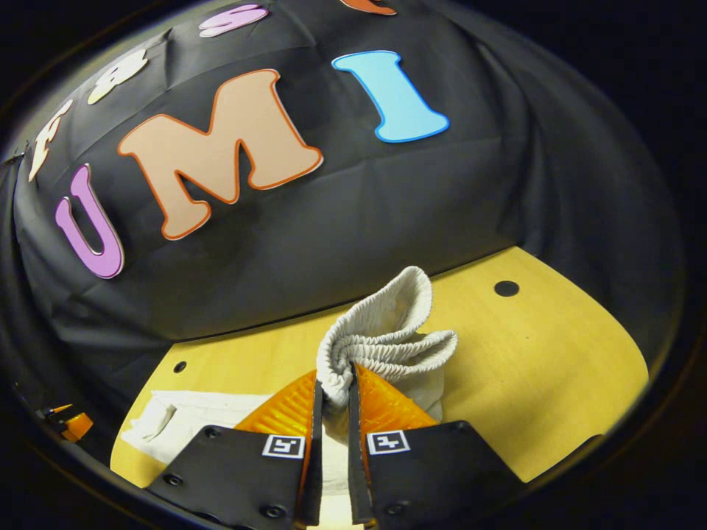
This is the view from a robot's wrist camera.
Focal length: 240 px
Say which is more distant from the camera: point (299, 319) or point (278, 432).
point (299, 319)

Please compute the straight-line distance between point (379, 238) and point (299, 319). Give it in centimeters. Round it. Leave out the unit.
38

Report the depth value at point (183, 181). Give it in centimeters. Round it. Leave out the unit.
43

Which object lies further away from the lens, point (442, 104) or point (368, 354)?
point (442, 104)

Say whether point (362, 191) is located less than 30 cm from the camera that shot this.
nope

Looking at this photo, what's the depth of point (379, 238)? Give it in centimeters. Round it. Leave out the unit.
58

